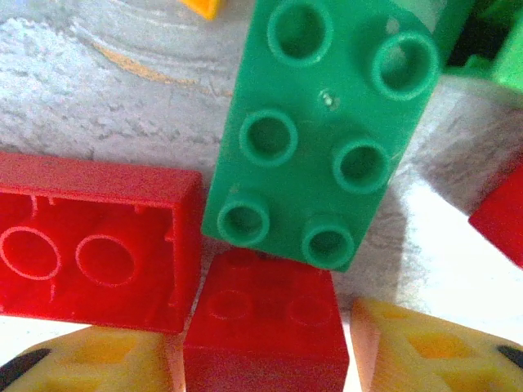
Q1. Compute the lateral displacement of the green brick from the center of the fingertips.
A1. 0.9 cm right

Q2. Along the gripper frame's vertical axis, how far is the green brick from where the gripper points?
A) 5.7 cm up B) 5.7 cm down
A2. A

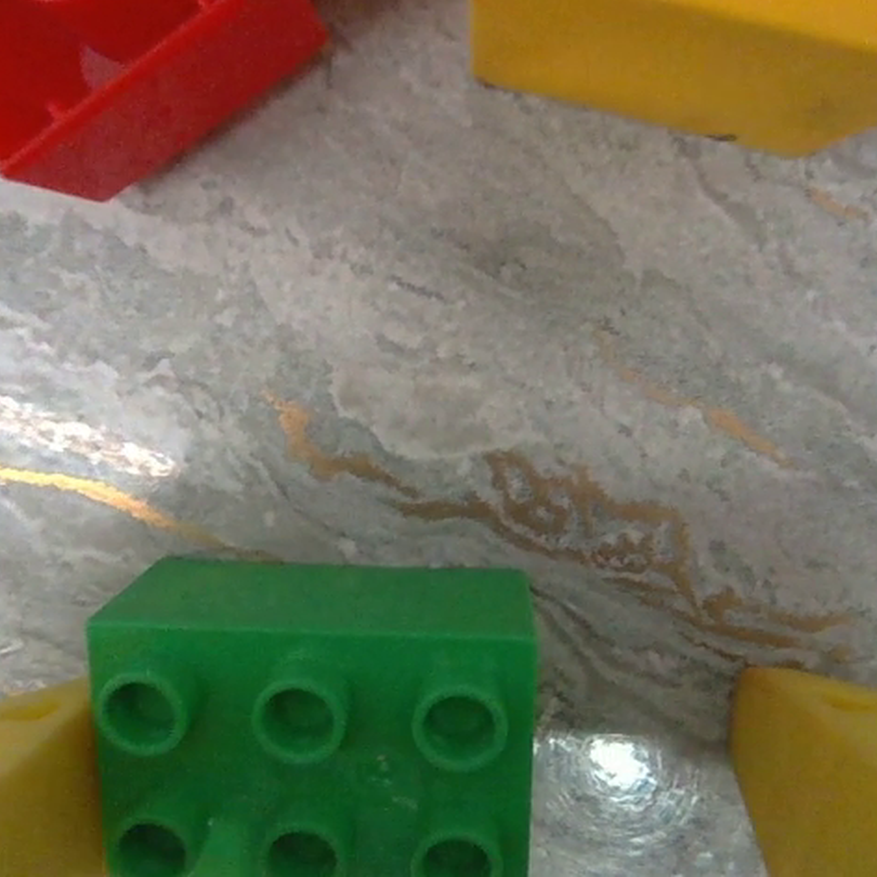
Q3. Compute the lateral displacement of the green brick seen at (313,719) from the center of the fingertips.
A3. 1.3 cm left

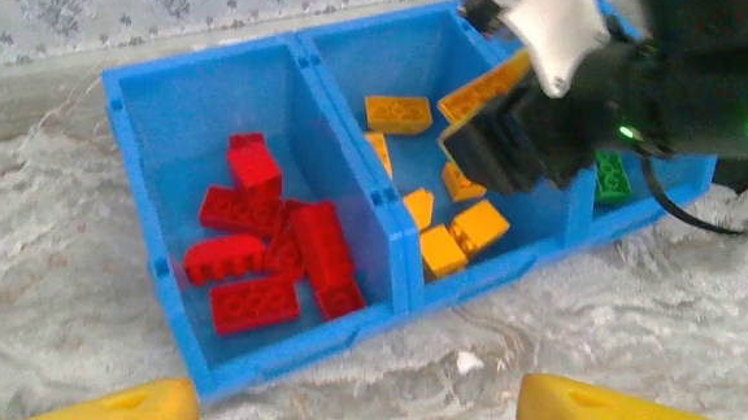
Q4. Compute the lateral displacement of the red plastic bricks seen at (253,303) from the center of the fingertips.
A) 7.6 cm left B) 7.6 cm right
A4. A

